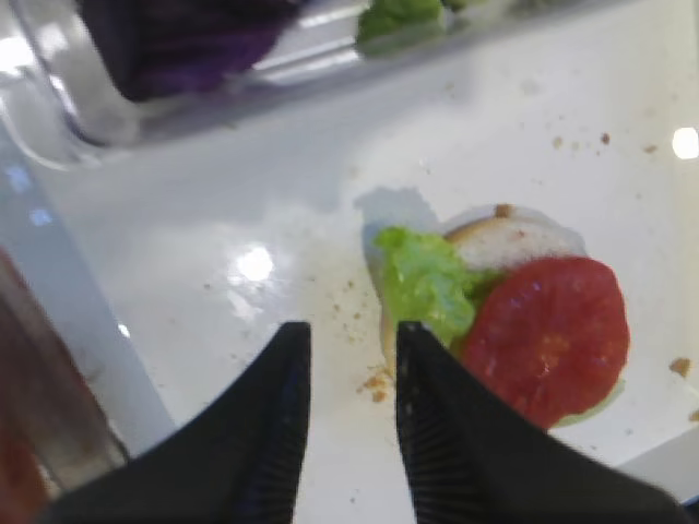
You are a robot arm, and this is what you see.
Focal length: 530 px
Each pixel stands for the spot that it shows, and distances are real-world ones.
Say how far point (123, 350) is from point (407, 281).
They're about 9.8 centimetres apart.

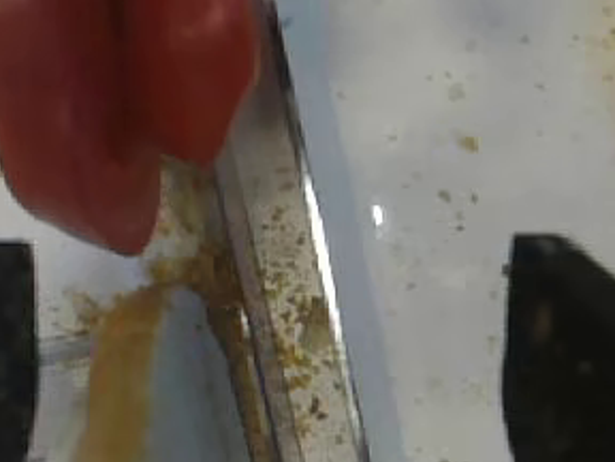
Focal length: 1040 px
Say how far point (43, 264) is from point (127, 217).
They're about 7.4 centimetres apart.

